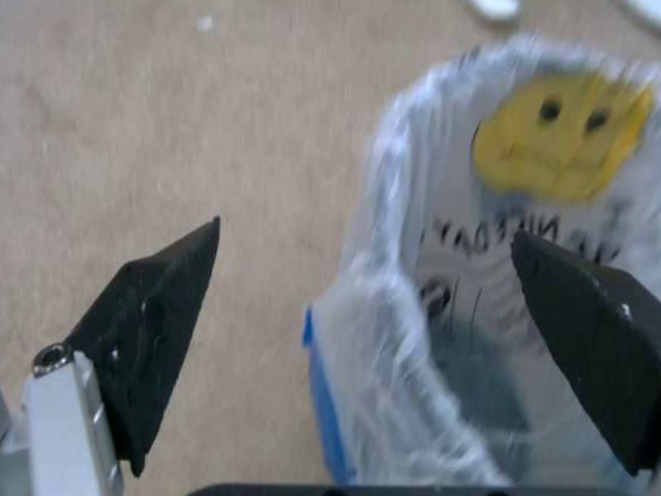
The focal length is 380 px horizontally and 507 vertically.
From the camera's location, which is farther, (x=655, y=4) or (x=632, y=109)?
(x=655, y=4)

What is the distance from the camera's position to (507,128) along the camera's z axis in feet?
0.858

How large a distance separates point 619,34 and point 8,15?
106.8 centimetres

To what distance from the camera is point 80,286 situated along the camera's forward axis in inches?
17.04

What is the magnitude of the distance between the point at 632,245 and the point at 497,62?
0.452 feet

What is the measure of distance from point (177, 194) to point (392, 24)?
431 millimetres

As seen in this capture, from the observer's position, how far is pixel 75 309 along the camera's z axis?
1.383ft

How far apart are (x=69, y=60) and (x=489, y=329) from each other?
0.667 m

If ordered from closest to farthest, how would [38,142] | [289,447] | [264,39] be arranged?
[289,447]
[38,142]
[264,39]

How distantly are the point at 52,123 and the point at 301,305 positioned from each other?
0.413 m

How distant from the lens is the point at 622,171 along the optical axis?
0.817 feet

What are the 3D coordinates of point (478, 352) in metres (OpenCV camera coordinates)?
(0.161, 0.084, 0.402)

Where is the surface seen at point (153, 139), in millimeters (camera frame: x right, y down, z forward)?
(-245, -114, 527)

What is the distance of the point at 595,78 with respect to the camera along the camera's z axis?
0.234 m

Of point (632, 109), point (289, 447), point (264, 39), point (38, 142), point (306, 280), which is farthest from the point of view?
point (264, 39)

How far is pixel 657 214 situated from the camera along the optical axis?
0.791ft

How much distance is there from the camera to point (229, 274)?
44.0 cm

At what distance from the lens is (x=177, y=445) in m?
0.363

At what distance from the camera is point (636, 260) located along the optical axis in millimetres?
255

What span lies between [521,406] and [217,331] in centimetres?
32.8

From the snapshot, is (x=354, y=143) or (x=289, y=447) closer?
(x=289, y=447)

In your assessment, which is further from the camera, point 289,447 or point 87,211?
point 87,211

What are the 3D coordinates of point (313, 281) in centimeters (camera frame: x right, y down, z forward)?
(-1.8, 2.9, 44.4)
